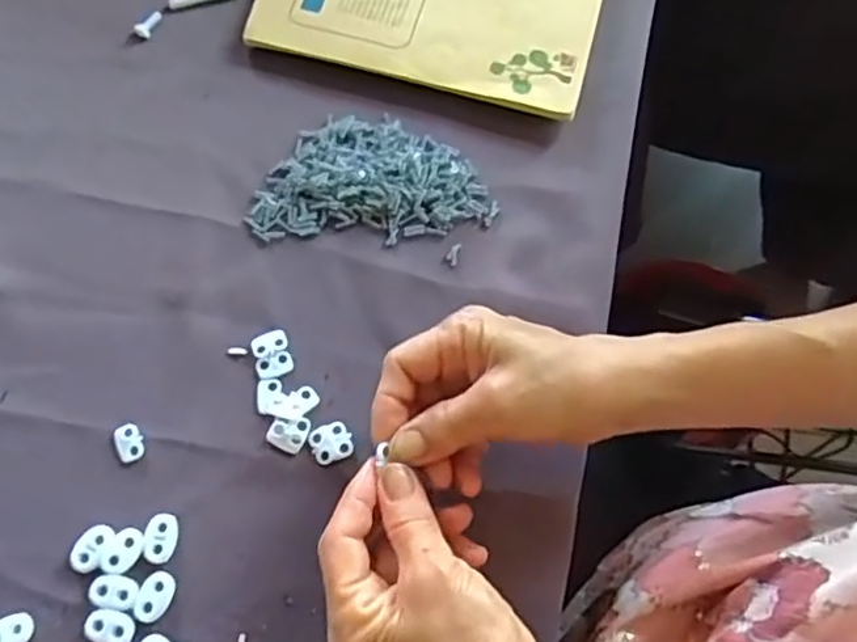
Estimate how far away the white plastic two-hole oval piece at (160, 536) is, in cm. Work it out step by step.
Endpoints: (160, 513), (160, 564)
Actual span: about 2.5 cm
Span in the image = 564 - 513 = 51 px
Focal length: about 740 px
Distance from the camera = focal length * actual span / span in the image = 740 * 2.5 / 51 = 36.3 cm
